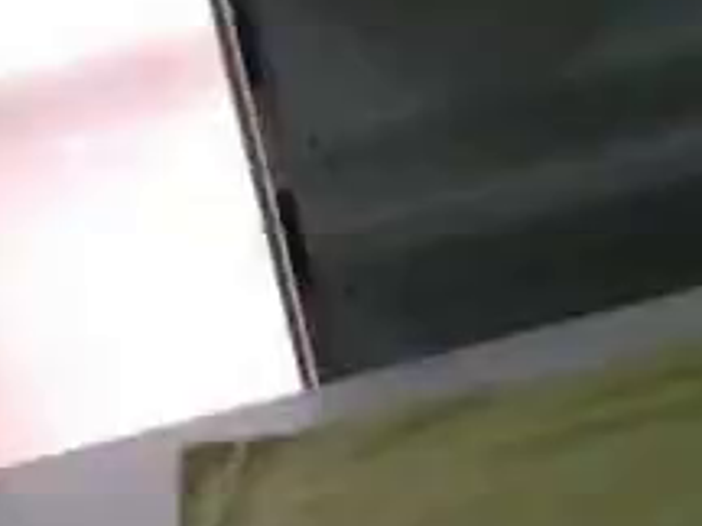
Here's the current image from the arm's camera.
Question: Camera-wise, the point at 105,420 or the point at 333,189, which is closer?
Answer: The point at 333,189 is nearer.

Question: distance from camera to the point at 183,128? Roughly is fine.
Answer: Looks like 5 feet.

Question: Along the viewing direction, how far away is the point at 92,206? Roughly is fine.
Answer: It's 5 feet away.

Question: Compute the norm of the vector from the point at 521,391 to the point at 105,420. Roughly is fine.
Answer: I get 4 feet.

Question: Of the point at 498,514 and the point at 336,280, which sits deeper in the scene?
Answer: The point at 336,280 is the farther one.

